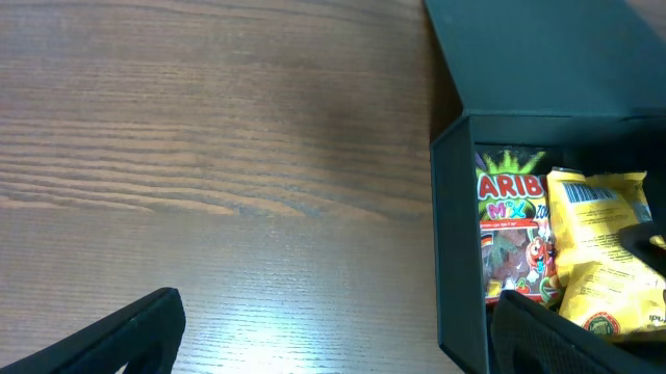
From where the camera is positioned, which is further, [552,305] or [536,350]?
[552,305]

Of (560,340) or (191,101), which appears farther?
(191,101)

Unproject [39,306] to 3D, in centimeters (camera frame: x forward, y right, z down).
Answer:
(28.2, -25.1, 10.1)

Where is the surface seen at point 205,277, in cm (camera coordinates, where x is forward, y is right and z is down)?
(29.1, -11.3, 7.8)

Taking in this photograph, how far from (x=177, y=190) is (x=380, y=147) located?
0.614 feet

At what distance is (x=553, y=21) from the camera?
306 millimetres

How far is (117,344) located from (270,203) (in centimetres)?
23.5

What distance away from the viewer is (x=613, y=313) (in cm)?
25.2

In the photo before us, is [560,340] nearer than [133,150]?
Yes

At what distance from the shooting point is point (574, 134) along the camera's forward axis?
27.5 cm

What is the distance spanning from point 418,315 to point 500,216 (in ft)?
0.36

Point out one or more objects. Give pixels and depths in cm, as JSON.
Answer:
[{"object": "Haribo packet", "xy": [511, 229], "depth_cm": 28.5}, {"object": "yellow packet", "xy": [603, 249], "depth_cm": 26.4}]

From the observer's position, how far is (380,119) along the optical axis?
317 millimetres

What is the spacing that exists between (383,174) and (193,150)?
174mm

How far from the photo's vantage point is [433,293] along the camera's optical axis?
0.30 m

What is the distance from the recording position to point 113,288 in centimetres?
28.7

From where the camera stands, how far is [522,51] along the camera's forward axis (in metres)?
0.28

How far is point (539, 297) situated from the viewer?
0.28 m
